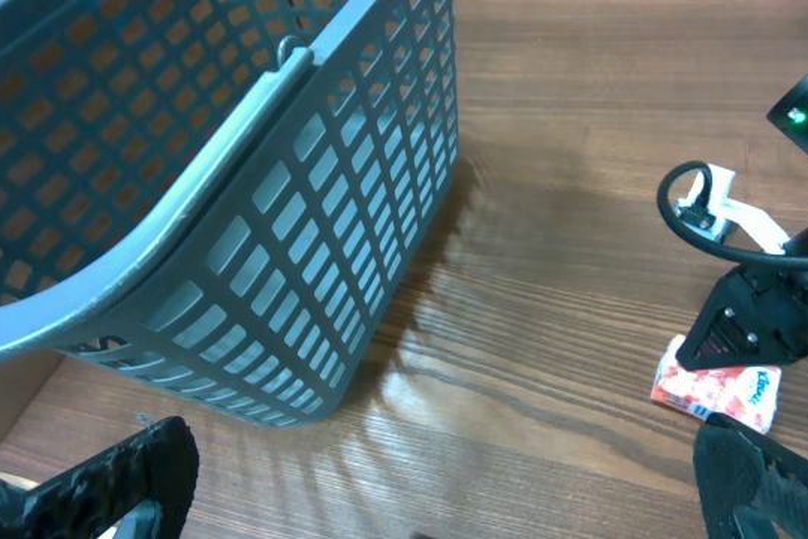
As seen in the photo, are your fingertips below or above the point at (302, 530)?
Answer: Above.
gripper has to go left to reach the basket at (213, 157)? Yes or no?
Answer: Yes.
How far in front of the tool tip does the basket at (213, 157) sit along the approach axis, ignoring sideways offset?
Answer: 11.1 centimeters.
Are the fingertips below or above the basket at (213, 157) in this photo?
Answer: Below.
